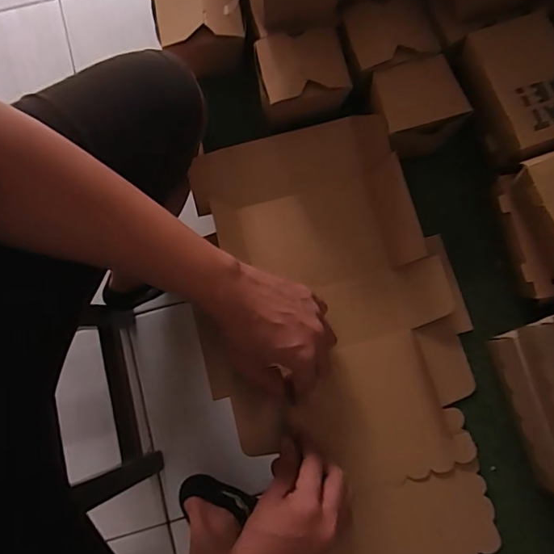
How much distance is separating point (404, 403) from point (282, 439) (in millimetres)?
146

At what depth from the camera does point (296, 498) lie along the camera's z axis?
1.455ft

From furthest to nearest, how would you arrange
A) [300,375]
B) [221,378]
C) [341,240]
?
[341,240], [221,378], [300,375]

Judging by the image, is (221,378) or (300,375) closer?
(300,375)

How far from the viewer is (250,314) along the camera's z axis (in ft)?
1.429

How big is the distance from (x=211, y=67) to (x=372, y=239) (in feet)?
0.942

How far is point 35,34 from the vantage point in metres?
1.178

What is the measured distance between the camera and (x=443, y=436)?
53.6 centimetres

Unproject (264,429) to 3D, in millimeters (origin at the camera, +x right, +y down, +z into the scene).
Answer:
(-14, 166, 520)

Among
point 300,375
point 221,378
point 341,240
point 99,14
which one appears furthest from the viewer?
point 99,14

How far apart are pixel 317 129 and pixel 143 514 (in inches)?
31.07

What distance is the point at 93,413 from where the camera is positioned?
3.125 ft

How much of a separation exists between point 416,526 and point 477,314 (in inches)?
9.71

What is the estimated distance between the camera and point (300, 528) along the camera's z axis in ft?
1.390

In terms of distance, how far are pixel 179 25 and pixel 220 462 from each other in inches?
30.81

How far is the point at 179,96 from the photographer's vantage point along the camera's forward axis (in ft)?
1.693

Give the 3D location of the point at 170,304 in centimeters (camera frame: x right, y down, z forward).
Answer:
(-22.3, 5.6, 98.5)

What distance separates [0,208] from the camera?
354 mm

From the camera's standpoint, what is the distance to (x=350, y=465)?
0.530 meters

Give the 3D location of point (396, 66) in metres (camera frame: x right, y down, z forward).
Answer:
(0.139, -0.245, 0.536)

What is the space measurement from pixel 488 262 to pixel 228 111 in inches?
15.00

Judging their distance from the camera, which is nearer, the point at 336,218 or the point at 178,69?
the point at 178,69
